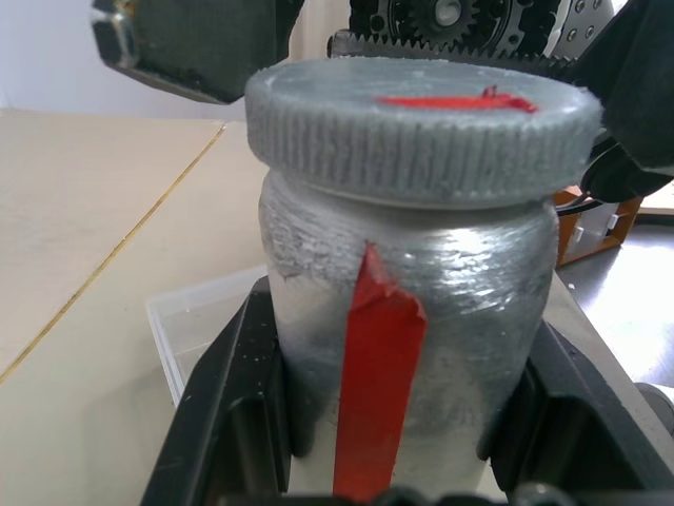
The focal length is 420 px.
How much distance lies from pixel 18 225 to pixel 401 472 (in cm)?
44.8

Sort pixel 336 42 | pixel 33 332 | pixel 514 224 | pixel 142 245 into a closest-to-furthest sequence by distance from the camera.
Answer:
1. pixel 514 224
2. pixel 336 42
3. pixel 33 332
4. pixel 142 245

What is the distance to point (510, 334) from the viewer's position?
58 millimetres

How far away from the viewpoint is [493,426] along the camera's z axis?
0.217ft

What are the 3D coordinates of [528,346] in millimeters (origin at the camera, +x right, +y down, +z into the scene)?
(29, 14, 62)

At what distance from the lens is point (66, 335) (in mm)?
270

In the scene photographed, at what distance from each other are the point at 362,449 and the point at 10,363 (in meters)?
0.281

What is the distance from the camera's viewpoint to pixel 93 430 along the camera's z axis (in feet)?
0.701

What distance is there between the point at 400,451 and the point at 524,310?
0.029 metres

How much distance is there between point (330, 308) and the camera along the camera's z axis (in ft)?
0.188

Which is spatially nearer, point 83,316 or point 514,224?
point 514,224

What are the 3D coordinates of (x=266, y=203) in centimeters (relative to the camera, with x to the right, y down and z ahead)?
(-1.0, -0.8, 6.1)

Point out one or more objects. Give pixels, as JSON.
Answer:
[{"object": "jar", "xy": [411, 315]}]

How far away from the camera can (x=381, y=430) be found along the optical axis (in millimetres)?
60

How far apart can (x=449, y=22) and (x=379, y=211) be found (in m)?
0.076

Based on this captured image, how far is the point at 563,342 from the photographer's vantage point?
0.228 ft

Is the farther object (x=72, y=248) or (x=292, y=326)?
(x=72, y=248)

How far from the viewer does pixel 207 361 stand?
0.212 feet
